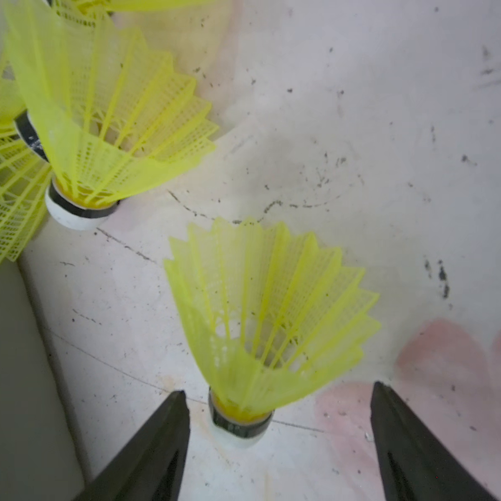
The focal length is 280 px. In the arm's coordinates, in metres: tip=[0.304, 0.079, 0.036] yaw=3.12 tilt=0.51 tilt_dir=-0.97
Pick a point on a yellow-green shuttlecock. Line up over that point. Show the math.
Yellow-green shuttlecock: at (272, 303)
Where the gripper would land: (297, 371)
Offset right in the picture ≈ -0.010 m
Offset up in the picture ≈ 0.027 m
Picture right, in the arm's axes = (cos(yaw), sin(yaw)) = (cos(3.12), sin(3.12)) = (-1.000, 0.022)
Picture up, in the arm's axes = (-sin(yaw), cos(yaw)) = (-0.022, -1.000)
Move = offset right · picture right + offset up · picture up = -0.010 · (-1.000, 0.022) + 0.027 · (-0.022, -1.000) = (0.009, -0.027) m
Target = tip + move = (0.304, 0.079) + (0.009, -0.027) = (0.313, 0.052) m
Length of the move = √(0.009² + (-0.027)²) = 0.028 m
Lined up to begin with (within 0.02 m)? 0.028 ≥ 0.02, so no
